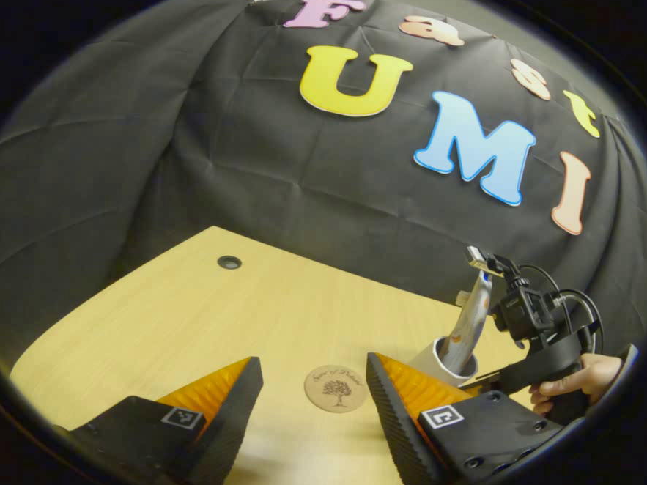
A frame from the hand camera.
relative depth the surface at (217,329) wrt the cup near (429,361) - 2.8 inches
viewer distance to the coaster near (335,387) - 11.5 inches
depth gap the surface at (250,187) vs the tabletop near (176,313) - 17.1 inches
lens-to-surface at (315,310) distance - 19.0 inches
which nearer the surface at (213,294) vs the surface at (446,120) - the surface at (213,294)
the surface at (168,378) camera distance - 8.7 inches
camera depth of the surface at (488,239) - 25.2 inches
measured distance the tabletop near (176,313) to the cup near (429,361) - 16.8 inches
